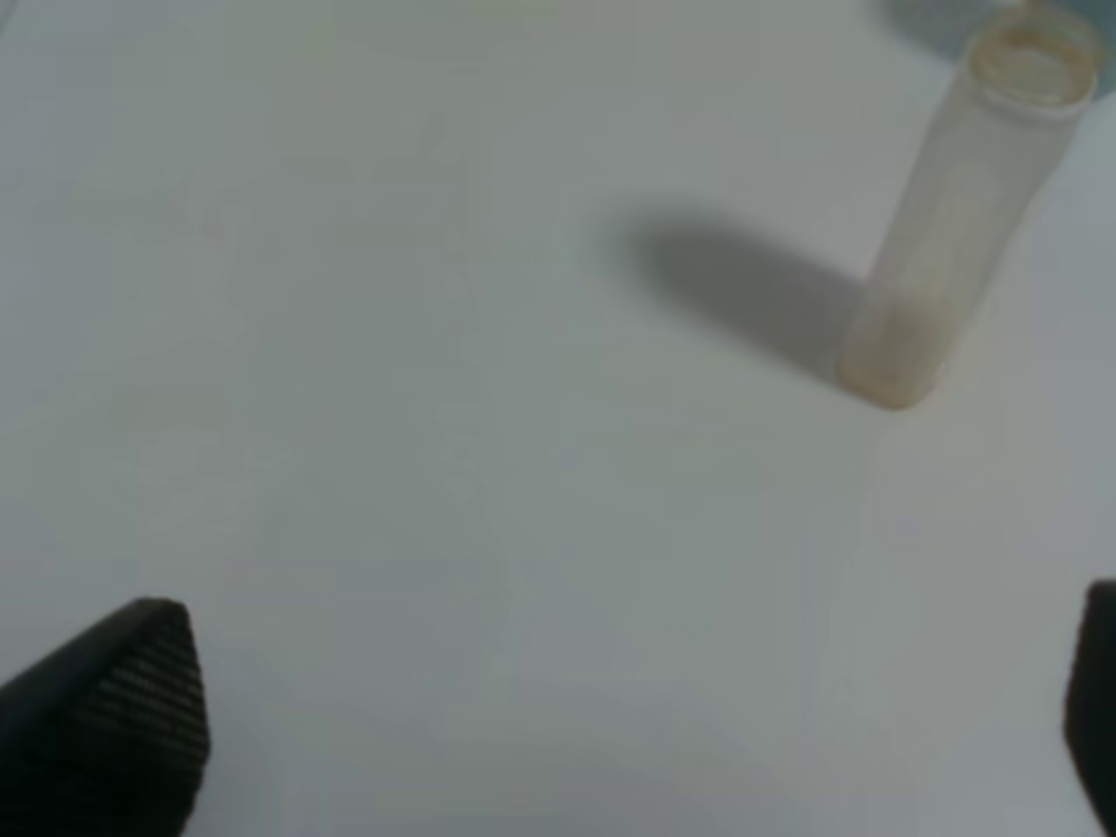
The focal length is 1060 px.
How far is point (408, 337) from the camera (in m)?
0.399
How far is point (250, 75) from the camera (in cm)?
47.6
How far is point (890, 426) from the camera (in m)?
0.381
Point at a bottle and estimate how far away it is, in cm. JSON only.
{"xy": [1017, 100], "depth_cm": 29.0}
